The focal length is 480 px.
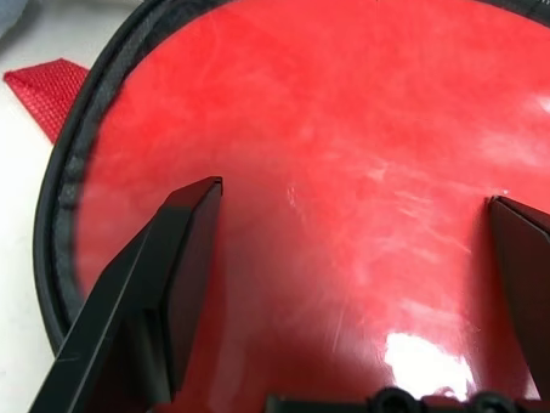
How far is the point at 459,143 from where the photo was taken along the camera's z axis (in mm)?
135

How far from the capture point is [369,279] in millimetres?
122

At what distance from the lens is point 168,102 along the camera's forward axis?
13.7 centimetres

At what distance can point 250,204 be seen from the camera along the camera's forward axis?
0.126 metres

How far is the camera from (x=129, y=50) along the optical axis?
141mm

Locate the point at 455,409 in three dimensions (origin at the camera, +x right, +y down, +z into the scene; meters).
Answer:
(0.023, 0.026, 0.060)

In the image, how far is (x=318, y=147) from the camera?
0.130 m

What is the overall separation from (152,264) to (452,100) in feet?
0.328

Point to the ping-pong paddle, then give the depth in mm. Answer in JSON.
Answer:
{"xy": [353, 202], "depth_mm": 126}

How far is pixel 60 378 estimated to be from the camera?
0.227ft

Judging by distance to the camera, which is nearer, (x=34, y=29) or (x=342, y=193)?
(x=342, y=193)

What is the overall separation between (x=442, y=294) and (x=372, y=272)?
0.020 m

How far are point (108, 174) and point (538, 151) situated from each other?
0.121 m

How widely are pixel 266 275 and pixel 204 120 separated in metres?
0.046

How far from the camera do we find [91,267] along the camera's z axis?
13.3cm

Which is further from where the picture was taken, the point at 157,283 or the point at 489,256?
the point at 489,256

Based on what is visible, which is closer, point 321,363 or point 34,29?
point 321,363

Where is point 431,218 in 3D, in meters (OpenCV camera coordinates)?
(0.043, 0.003, 0.129)
